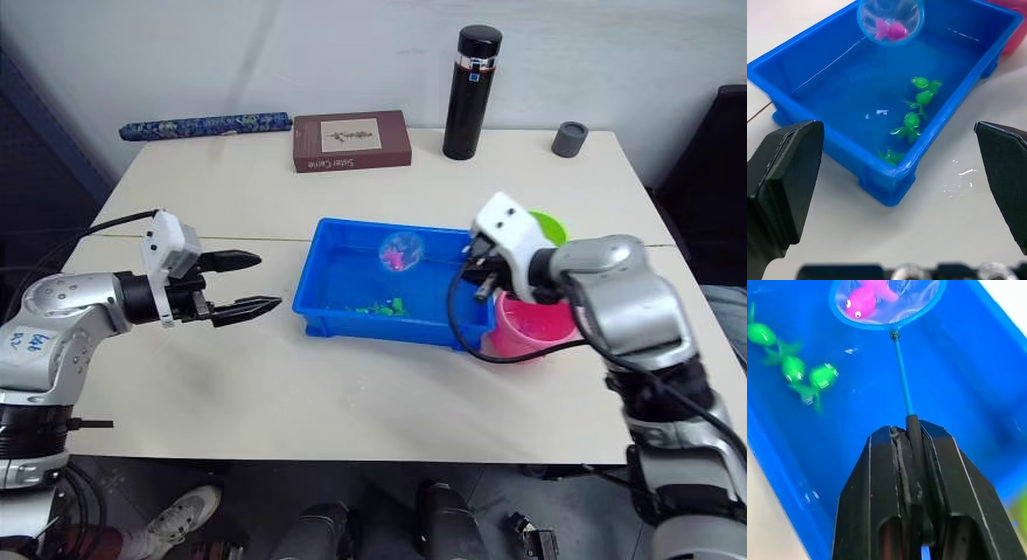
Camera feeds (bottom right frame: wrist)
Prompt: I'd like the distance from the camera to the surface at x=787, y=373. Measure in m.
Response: 0.199 meters

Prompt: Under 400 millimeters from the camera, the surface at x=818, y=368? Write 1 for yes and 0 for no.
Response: 1

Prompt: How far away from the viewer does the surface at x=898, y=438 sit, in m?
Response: 0.080 meters

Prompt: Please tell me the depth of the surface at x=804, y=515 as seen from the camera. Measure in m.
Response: 0.144 meters

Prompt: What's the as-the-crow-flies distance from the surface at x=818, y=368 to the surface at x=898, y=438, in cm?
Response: 14.3 centimeters

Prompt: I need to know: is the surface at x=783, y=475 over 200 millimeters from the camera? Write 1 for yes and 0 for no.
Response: 0

